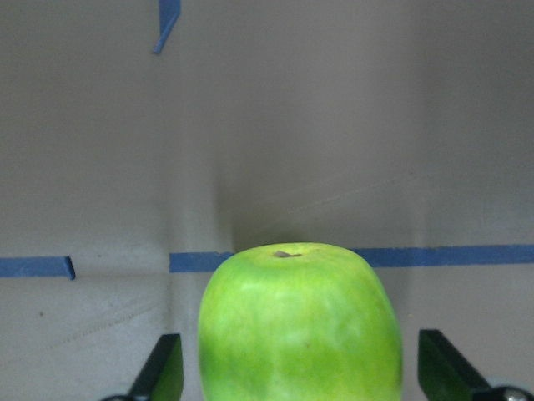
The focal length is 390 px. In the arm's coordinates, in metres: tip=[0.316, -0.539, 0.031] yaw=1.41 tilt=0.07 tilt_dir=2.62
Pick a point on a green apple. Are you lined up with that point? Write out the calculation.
Green apple: pixel (299, 325)
Spot straight below the gripper: (297, 340)
Error right in the image ~ -0.001 m
Error up in the image ~ 0.015 m
Image right, in the arm's axes = (cos(yaw), sin(yaw)) = (cos(1.41), sin(1.41)) = (0.160, 0.987)
Image up, in the arm's axes = (-sin(yaw), cos(yaw)) = (-0.987, 0.160)
Move = error right * image right + error up * image up = -0.001 * (0.160, 0.987) + 0.015 * (-0.987, 0.160) = (-0.015, 0.001) m
Target = tip + move = (0.316, -0.539) + (-0.015, 0.001) = (0.301, -0.538) m
Distance to move = sqrt((-0.015)**2 + 0.001**2) = 0.015 m
Lined up (within 0.02 m)? 0.015 < 0.02, so yes
